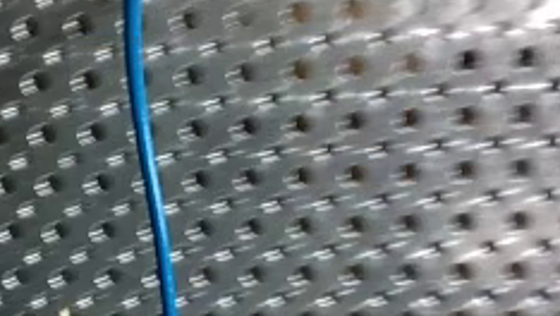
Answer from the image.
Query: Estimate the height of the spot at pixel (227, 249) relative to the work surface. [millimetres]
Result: 0 millimetres
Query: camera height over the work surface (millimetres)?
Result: 278 millimetres
